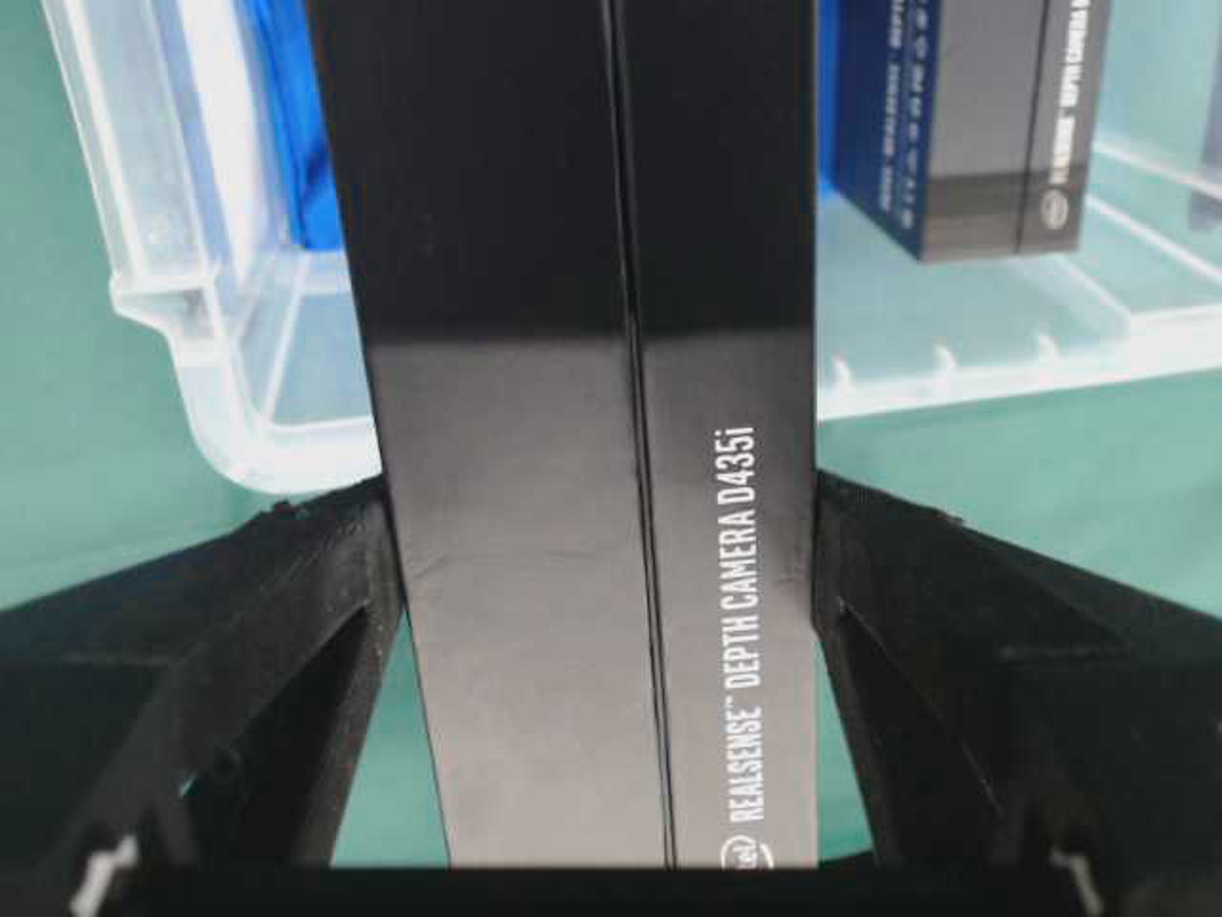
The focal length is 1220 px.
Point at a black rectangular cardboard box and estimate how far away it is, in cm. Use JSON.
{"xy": [575, 180], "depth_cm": 13.3}
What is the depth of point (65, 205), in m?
0.421
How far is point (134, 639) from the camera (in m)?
0.100
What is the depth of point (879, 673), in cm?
13.6
